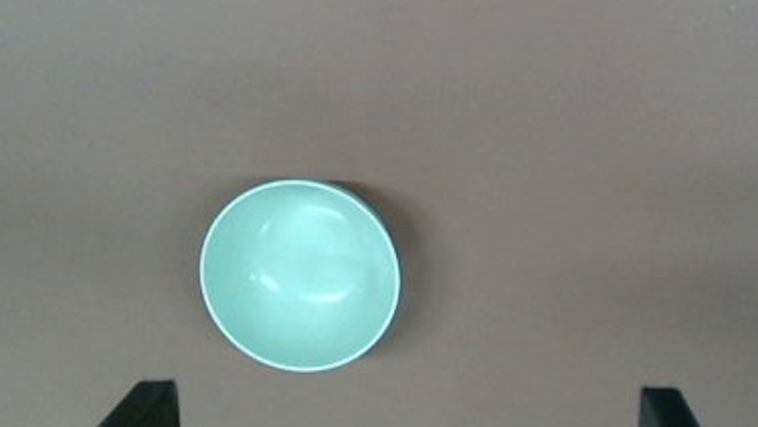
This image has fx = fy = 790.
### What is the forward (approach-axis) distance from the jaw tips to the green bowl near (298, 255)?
40.0 centimetres

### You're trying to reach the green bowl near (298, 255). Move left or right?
left

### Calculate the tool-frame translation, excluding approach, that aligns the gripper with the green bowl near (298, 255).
10.9 centimetres left, 8.7 centimetres down

